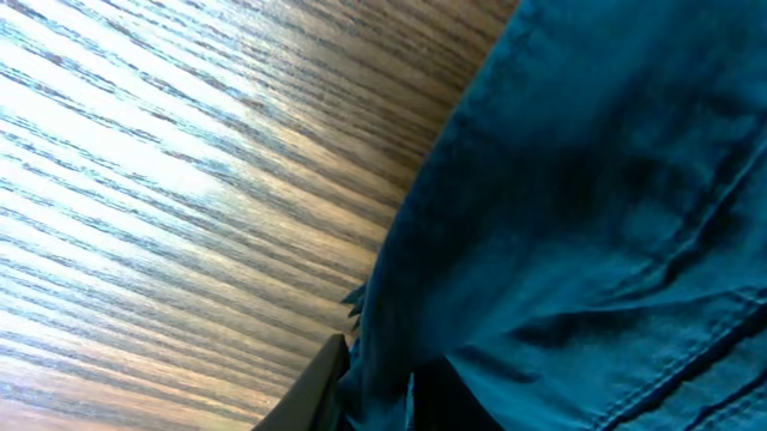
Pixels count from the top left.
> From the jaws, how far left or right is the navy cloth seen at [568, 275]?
4.6 cm right
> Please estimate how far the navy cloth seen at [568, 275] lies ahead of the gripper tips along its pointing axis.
0.9 cm
